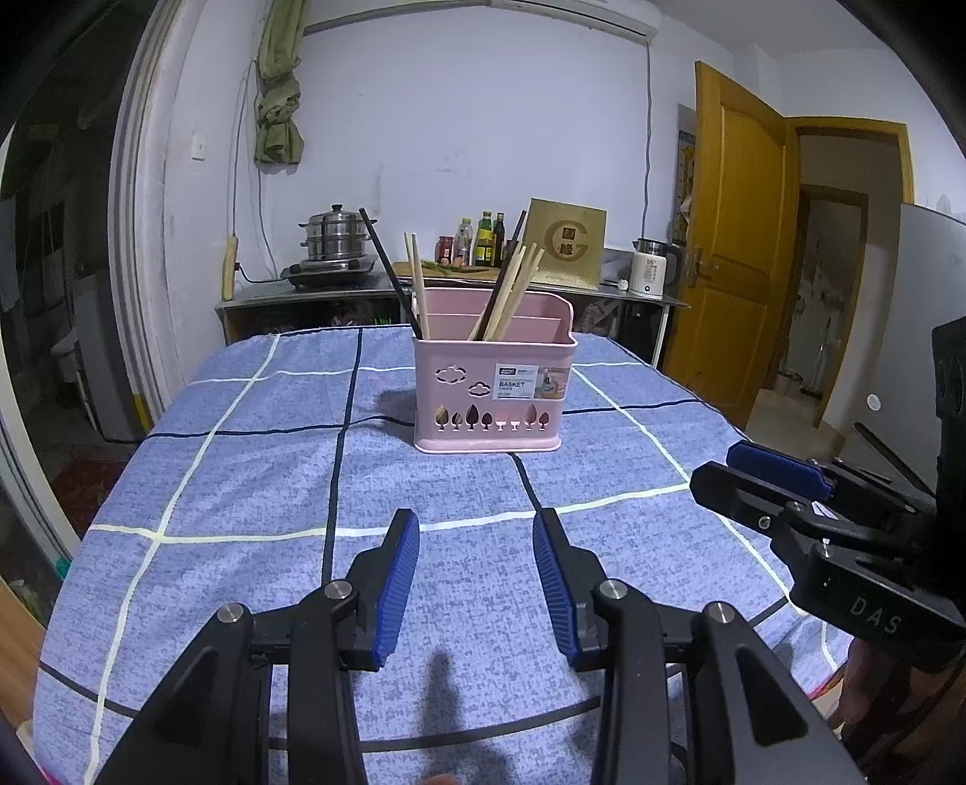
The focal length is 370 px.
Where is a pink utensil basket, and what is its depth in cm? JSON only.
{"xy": [468, 383], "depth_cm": 32.4}
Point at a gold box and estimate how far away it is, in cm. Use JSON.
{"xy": [568, 232], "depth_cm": 115.3}
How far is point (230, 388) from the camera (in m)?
0.432
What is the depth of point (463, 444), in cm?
35.2
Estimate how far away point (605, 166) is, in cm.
140.3
